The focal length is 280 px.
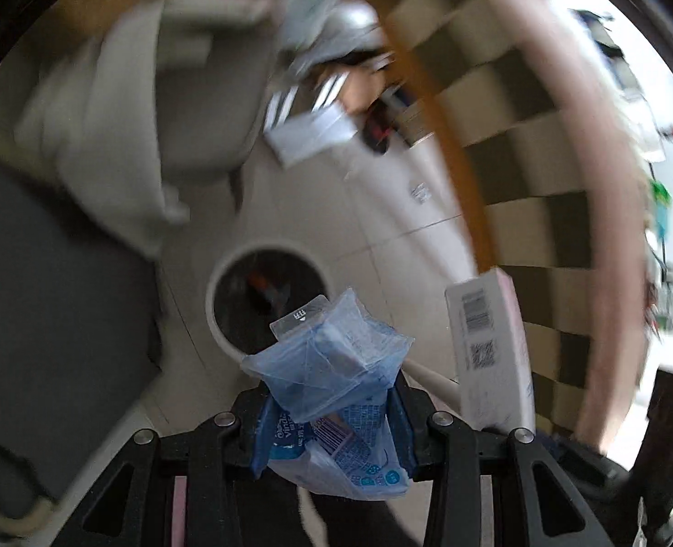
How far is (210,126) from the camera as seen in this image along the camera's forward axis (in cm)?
33.2

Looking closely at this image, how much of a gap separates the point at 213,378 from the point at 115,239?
19.26 inches

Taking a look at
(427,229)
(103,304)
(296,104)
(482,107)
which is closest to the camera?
(482,107)

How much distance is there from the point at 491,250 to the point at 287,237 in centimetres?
59.3

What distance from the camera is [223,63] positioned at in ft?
1.08

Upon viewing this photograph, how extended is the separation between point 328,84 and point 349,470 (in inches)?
33.84

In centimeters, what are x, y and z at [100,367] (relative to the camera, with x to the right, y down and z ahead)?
(-40.3, 15.3, 33.9)

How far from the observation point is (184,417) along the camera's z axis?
2.304 feet

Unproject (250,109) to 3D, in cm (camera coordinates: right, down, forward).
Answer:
(-12.3, -24.1, 35.0)

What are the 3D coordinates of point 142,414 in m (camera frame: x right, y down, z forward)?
(-0.537, 0.381, 0.570)

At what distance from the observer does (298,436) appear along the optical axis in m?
0.09

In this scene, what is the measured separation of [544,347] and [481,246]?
15.9 centimetres

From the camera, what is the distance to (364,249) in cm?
88.5

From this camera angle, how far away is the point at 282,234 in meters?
0.80

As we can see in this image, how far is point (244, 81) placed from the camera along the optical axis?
34.3 cm

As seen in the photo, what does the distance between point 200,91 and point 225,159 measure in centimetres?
12.9

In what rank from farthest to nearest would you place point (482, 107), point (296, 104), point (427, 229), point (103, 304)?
point (427, 229)
point (296, 104)
point (103, 304)
point (482, 107)

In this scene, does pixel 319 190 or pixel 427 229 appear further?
pixel 427 229

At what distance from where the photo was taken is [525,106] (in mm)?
194

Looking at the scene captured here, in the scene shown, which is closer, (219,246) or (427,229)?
(219,246)

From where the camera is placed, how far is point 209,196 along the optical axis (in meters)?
0.73

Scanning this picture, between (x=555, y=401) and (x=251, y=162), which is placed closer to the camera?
(x=555, y=401)

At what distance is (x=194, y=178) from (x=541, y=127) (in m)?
0.43
